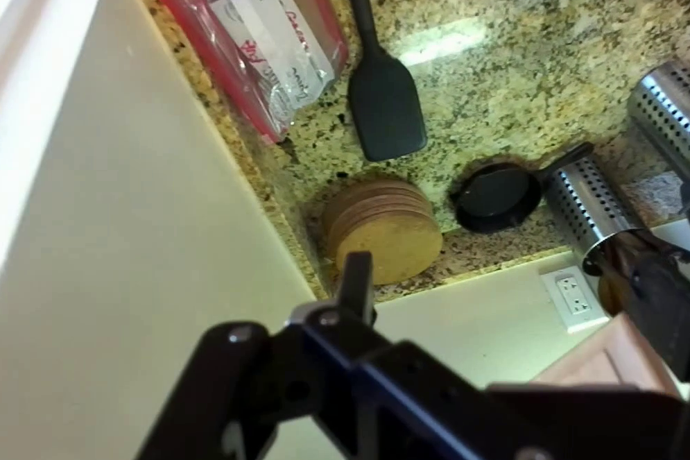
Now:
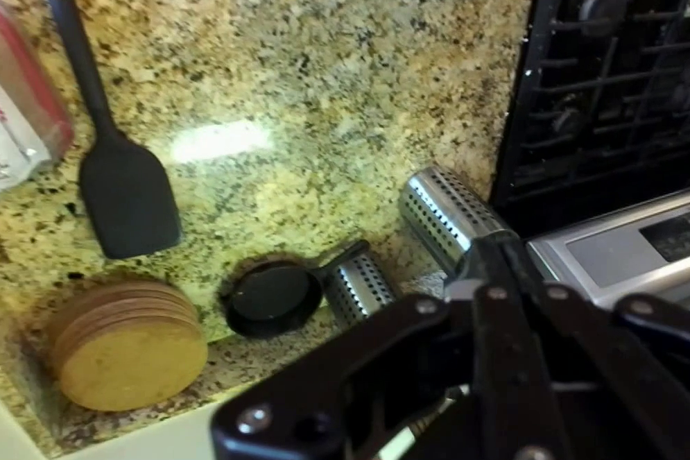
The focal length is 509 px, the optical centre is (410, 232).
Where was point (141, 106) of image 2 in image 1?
[398, 23]
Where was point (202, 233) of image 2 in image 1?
[439, 138]
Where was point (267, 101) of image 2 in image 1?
[507, 6]
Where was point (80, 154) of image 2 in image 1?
[350, 71]
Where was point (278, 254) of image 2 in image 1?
[502, 157]
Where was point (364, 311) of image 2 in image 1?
[587, 214]
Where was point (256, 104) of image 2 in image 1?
[496, 10]
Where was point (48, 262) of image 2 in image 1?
[324, 163]
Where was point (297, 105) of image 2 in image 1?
[535, 7]
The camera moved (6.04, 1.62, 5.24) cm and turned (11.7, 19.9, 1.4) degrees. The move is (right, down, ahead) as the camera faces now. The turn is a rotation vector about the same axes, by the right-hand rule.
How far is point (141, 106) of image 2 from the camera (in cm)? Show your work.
In image 1: (398, 23)
Lens distortion: small
Corrected for the turn = (398, 23) rotated by (-11.7, -19.9, -1.4) degrees = (214, 130)
Parallax in x = 214 - 141 = 73 px
Pixels from centre = 214 - 410 = -196 px
Depth = (focal length × move right - pixels from centre × move ahead) / parallax = (509 × 6.04 - (-196) × 5.24) / 73 = (3074.36 - (-1027.04)) / 73 = 4101.4 / 73 = 56.2 cm
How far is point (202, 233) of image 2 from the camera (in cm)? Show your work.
In image 1: (439, 138)
Lens distortion: small
Corrected for the turn = (439, 138) rotated by (-11.7, -19.9, -1.4) degrees = (257, 244)
Parallax in x = 257 - 202 = 55 px
Pixels from centre = 257 - 410 = -153 px
Depth = (focal length × move right - pixels from centre × move ahead) / parallax = (509 × 6.04 - (-153) × 5.24) / 55 = (3074.36 - (-801.72)) / 55 = 3876.08 / 55 = 70.5 cm
